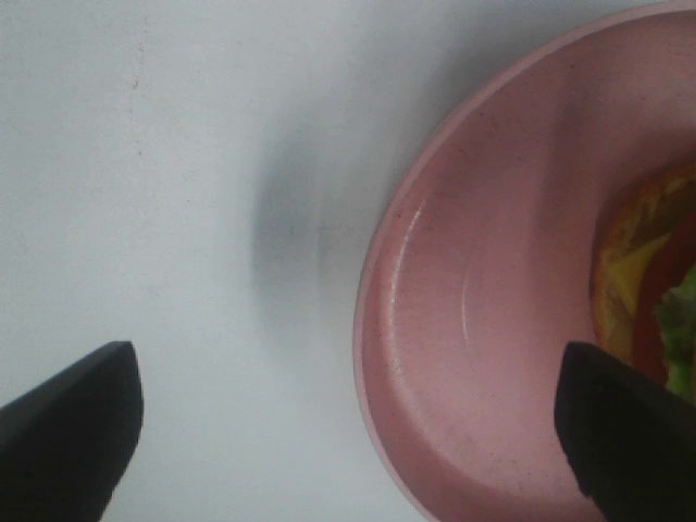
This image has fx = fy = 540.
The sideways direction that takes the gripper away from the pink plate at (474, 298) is left.
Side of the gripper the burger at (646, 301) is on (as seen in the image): right
